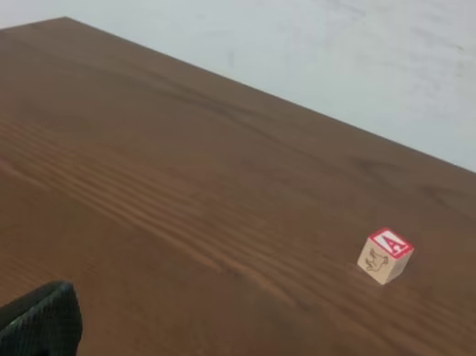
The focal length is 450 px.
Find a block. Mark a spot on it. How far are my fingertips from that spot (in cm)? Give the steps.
Where the fingertips would meet: at (276, 307), depth ≈ 9.5 cm
Block: at (385, 253), depth ≈ 36.3 cm
Ahead = object depth - fingertip depth = 36.3 - 9.5 = 26.8 cm
Right of the fingertips ≈ 8.6 cm
Down from the fingertips ≈ 5.1 cm
Distance = √(ahead² + right² + down²) = √(26.8² + 8.6² + 5.1²) = 28.6 cm
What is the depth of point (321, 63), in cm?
65.6
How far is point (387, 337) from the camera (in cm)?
32.3
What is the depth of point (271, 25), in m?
0.660
